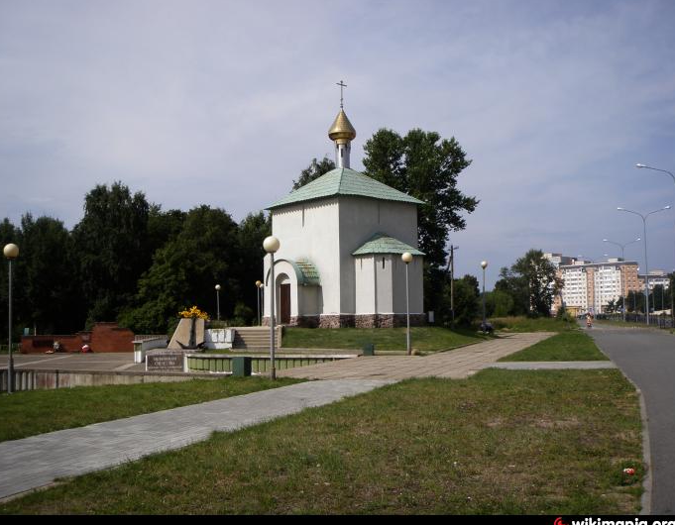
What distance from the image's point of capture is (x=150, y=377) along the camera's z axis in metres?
18.5

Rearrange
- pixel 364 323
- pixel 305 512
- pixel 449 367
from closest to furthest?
pixel 305 512 → pixel 449 367 → pixel 364 323

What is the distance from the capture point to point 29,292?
53.9 m

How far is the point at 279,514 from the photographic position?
17.4 feet

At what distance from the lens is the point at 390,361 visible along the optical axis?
22033 mm

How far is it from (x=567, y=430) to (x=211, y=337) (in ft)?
92.4

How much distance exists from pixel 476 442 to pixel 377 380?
7329 mm

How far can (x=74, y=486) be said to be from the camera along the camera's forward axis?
6193 millimetres

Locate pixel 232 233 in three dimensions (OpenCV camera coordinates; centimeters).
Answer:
(-973, -271, 6136)

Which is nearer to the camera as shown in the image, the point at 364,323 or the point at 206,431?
the point at 206,431

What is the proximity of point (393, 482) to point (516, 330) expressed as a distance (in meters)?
48.9

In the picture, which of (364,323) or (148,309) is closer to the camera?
(364,323)

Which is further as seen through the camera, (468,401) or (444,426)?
(468,401)

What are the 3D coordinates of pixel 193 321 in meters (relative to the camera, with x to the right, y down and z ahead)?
(-7.71, 3.16, 35.53)

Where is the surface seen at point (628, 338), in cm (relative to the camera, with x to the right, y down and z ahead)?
(1504, 391, 3416)

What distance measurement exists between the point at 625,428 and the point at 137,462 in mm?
6109

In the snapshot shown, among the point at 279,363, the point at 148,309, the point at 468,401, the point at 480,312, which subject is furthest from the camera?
the point at 480,312

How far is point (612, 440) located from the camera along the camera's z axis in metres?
7.93

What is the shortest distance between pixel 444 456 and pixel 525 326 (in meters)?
49.3

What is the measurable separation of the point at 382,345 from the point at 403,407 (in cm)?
1907

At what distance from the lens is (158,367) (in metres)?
24.7

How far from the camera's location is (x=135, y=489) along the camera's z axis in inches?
241

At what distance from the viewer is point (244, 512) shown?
5399 mm
